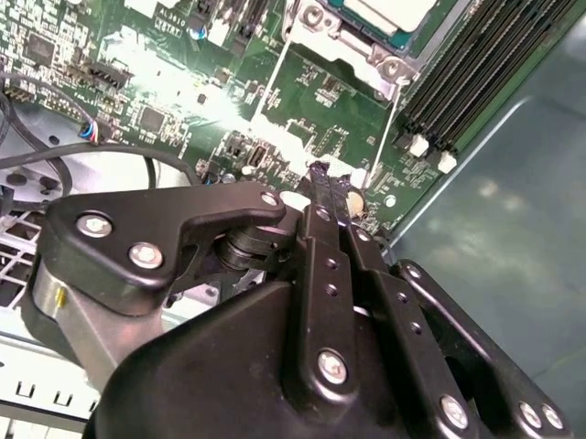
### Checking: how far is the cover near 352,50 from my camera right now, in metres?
0.173 metres

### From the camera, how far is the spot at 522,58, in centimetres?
18.2 centimetres

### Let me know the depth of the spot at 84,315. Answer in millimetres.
66 millimetres

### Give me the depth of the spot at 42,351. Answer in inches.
6.8 inches

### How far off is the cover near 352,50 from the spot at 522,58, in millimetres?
88 millimetres

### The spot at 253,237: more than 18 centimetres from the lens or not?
No

